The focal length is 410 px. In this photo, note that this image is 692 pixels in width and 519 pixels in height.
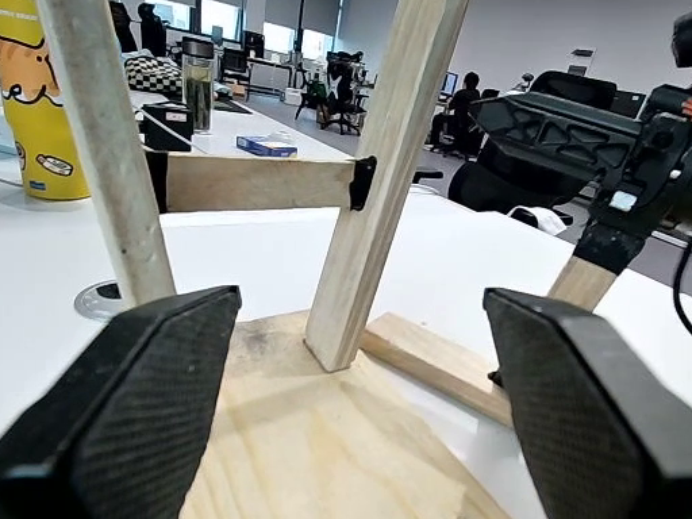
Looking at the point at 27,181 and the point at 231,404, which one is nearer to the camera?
the point at 231,404

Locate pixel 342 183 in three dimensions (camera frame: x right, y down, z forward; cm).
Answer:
(-0.2, -4.0, 21.3)

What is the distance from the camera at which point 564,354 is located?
0.064 metres

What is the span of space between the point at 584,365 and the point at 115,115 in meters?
0.148

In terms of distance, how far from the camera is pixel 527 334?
0.248ft

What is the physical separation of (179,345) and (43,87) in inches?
18.82

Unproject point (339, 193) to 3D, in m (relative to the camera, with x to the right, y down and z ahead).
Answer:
(-0.003, -0.034, 0.215)

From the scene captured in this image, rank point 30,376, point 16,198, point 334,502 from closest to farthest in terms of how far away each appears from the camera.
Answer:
point 334,502 < point 30,376 < point 16,198

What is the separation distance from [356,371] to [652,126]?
0.196 metres

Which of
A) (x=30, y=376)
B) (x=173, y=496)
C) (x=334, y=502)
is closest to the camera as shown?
(x=173, y=496)

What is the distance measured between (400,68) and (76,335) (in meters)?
0.255

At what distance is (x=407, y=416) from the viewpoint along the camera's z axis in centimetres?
22.0

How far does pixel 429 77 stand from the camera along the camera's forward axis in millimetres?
193

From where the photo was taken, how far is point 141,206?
0.149 m

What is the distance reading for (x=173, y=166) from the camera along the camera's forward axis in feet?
0.551

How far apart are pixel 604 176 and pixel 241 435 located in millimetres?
215

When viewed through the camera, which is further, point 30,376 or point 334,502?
point 30,376

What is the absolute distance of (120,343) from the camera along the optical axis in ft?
0.214

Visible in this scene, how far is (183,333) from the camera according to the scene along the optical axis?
74 mm

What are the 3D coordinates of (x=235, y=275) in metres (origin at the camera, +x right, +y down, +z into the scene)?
(-0.101, 0.015, 0.378)

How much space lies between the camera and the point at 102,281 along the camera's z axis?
0.330m

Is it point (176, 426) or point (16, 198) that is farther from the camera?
point (16, 198)

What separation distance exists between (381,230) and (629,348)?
0.162 m
